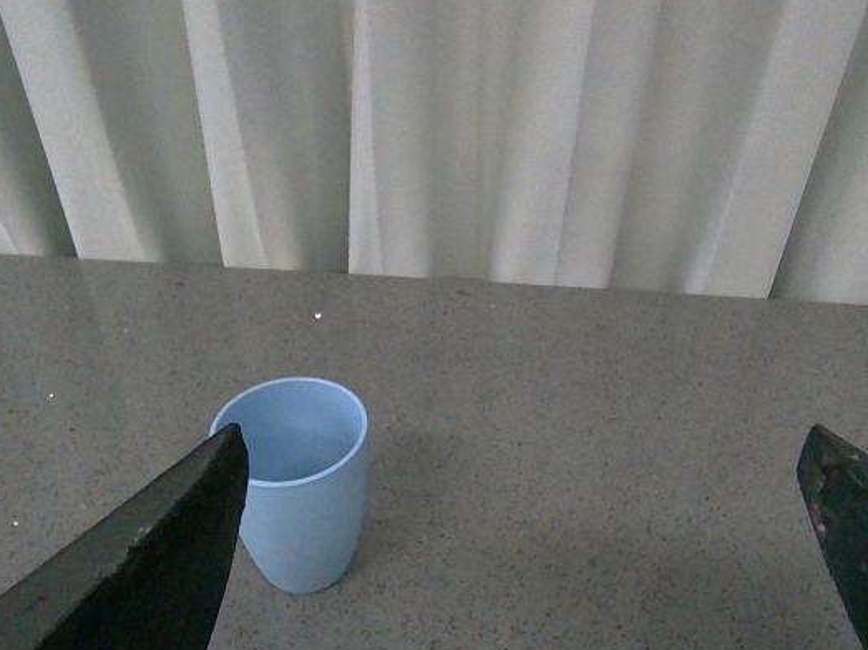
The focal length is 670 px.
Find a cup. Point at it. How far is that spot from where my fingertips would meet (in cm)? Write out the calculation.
Where the fingertips would meet: pixel (514, 449), depth ≈ 10.2 cm
Cup: pixel (302, 425), depth ≈ 38.4 cm
Forward = object depth − fingertip depth = 38.4 − 10.2 = 28.2 cm
Right of the fingertips ≈ -9.7 cm
Down from the fingertips ≈ 4.6 cm
Straight-line distance = √(forward² + right² + down²) = √(28.2² + (-9.7)² + 4.6²) = 30.2 cm
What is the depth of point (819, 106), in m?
0.560
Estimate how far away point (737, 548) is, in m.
0.409
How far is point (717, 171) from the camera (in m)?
0.611
